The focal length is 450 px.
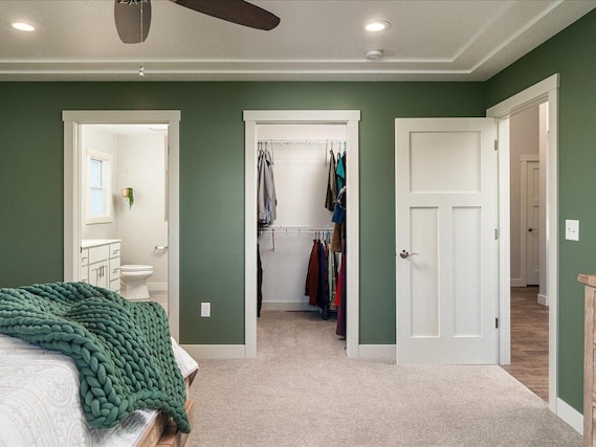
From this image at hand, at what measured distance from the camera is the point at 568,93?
2609 mm

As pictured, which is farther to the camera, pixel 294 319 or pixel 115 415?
pixel 294 319

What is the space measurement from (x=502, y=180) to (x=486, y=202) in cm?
22

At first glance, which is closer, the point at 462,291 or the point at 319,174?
the point at 462,291

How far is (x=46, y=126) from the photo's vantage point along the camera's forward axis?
3732mm

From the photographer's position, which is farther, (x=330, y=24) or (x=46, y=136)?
(x=46, y=136)

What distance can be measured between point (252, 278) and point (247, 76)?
1665 mm

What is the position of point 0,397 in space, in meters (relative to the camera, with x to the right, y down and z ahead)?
(-0.63, 0.37, 0.94)

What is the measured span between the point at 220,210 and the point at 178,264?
568 millimetres

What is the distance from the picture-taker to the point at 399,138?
355 cm

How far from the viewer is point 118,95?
12.3ft

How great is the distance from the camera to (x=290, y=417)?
8.62 feet

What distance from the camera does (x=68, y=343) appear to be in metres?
1.17

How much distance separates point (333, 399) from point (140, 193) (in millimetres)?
5071

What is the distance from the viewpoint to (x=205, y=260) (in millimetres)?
3747

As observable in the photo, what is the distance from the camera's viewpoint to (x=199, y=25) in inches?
108

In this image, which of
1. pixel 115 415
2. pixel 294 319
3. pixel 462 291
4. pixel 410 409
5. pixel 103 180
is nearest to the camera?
pixel 115 415

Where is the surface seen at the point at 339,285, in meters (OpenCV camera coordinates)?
(0.40, 0.59, 4.26)

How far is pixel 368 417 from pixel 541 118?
5434mm

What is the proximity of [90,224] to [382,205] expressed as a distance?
4109 mm

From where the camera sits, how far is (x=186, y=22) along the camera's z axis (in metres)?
2.71

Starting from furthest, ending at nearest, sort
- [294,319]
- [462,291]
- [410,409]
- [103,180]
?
[103,180] → [294,319] → [462,291] → [410,409]

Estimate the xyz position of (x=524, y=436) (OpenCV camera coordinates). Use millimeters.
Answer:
(1220, 1146, 2415)
